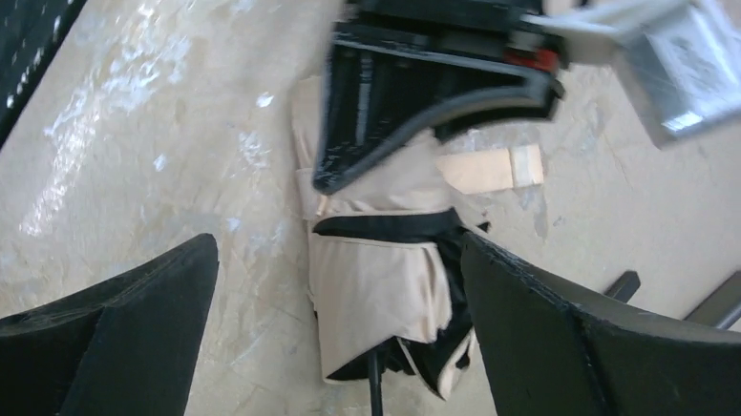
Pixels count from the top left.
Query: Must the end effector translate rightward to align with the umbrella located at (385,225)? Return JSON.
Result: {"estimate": true}
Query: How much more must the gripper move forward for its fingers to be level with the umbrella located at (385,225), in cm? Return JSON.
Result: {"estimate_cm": 5}
